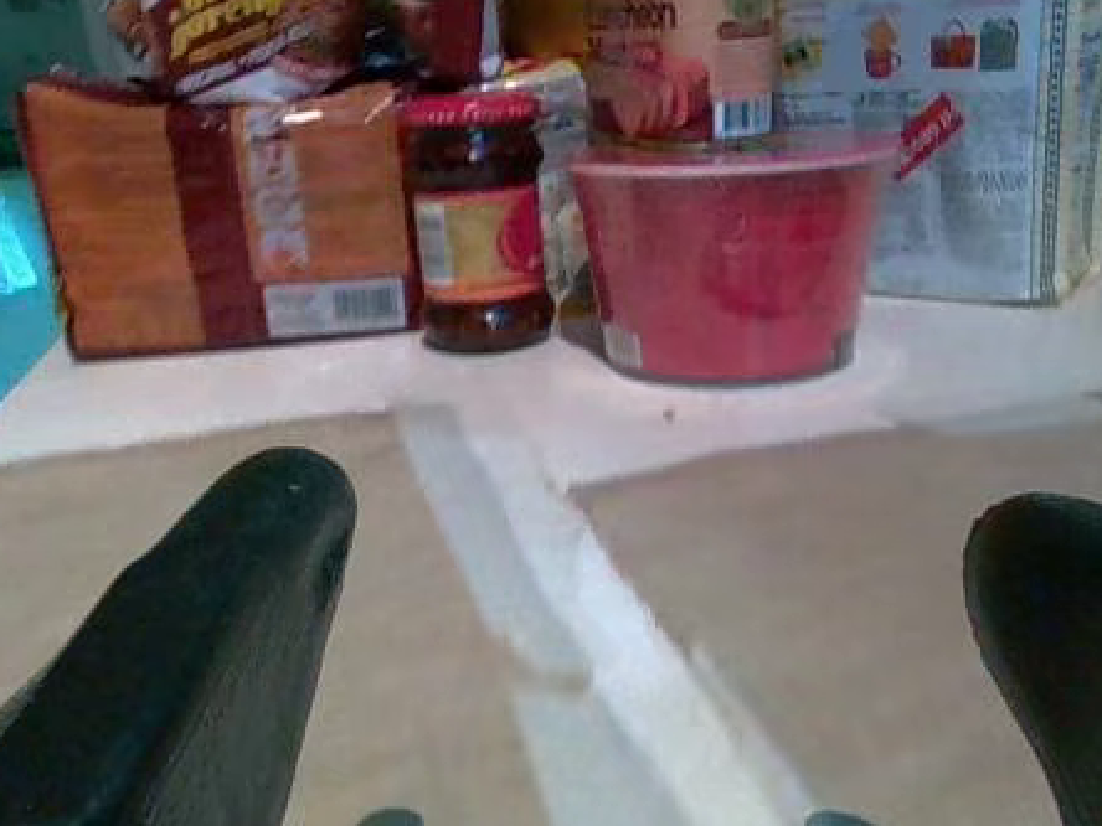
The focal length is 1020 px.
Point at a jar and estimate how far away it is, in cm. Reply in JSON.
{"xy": [475, 152], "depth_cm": 41.3}
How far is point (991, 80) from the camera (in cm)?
41.6
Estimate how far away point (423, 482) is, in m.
0.312
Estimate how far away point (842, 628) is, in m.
0.221
